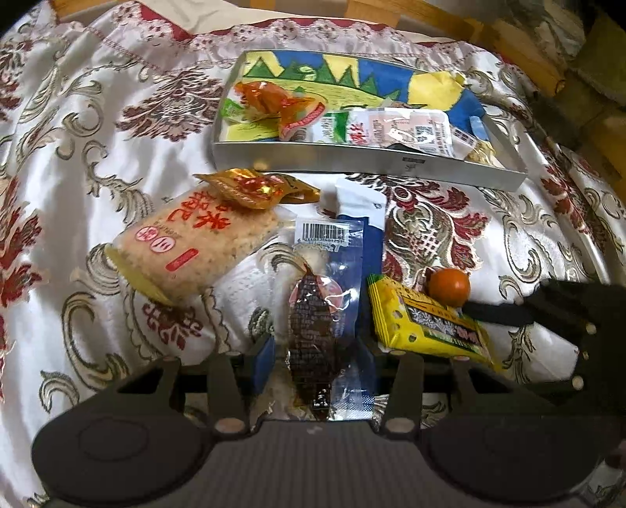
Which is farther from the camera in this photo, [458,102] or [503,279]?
[458,102]

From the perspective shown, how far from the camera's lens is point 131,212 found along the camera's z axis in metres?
0.190

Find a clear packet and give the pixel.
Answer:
[319, 313]

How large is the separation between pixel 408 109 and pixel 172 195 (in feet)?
0.858

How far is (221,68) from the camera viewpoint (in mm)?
336

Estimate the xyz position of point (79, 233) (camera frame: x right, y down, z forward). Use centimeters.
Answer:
(-17.5, -2.8, 16.1)

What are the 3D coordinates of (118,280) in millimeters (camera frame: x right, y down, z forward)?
(-123, 6, 152)

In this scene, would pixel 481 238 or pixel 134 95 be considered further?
pixel 134 95

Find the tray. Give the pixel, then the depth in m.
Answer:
(368, 164), 0.255 m

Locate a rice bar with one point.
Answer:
(184, 250)

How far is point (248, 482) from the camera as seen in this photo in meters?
0.042

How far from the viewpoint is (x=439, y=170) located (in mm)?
262

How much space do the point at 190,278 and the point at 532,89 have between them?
629 millimetres

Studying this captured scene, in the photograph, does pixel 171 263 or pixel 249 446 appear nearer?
pixel 249 446

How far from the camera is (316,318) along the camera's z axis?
0.501ft

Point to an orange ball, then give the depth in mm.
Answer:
(449, 287), 193 mm

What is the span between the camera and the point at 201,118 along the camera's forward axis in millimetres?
265

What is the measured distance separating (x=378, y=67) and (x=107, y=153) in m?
0.403

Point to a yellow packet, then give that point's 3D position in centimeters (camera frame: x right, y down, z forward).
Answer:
(430, 324), at (7.1, 3.3, 16.6)

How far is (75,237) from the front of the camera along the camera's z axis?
156mm

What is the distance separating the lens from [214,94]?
0.969ft

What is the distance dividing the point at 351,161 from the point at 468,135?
0.543 ft
